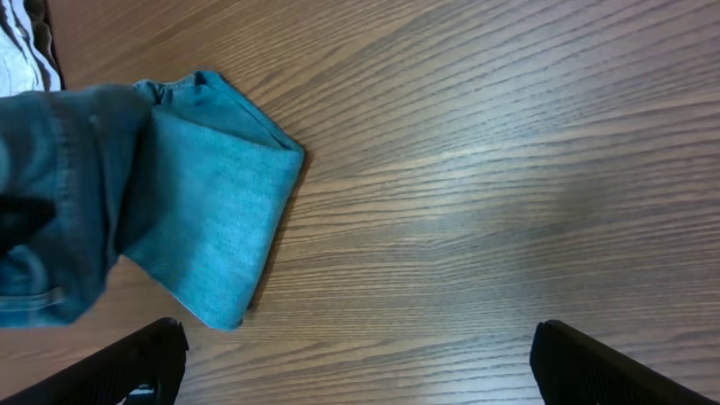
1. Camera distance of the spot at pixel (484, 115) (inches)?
12.0 inches
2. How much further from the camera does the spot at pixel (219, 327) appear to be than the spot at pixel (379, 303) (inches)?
2.2 inches
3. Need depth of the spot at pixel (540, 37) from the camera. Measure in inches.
11.1 inches
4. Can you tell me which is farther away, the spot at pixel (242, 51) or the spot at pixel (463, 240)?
The spot at pixel (242, 51)
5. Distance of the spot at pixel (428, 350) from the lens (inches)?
13.5 inches
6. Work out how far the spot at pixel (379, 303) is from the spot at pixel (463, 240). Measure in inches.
4.0 inches
